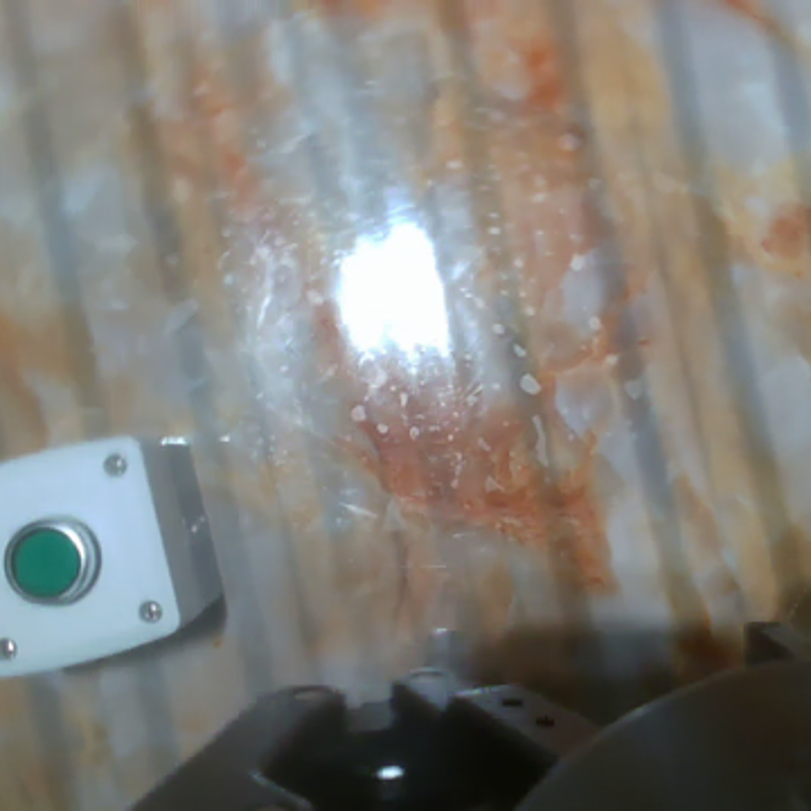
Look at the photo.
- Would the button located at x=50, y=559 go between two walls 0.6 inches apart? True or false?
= false
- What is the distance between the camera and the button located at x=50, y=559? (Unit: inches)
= 13.9
